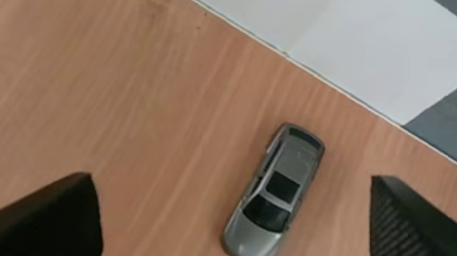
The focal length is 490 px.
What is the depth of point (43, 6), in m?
0.224
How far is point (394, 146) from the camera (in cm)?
26.7
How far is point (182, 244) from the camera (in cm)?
22.1
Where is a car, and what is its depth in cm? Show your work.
Location: (259, 222)
Endpoints: (249, 184), (298, 208)
Size in the image = sqrt((298 - 249)^2 + (208 - 184)^2) = 55 px
Real size: about 2.4 cm
Distance from the camera = focal length * real size / size in the image = 490 * 2.4 / 55 = 21.4 cm
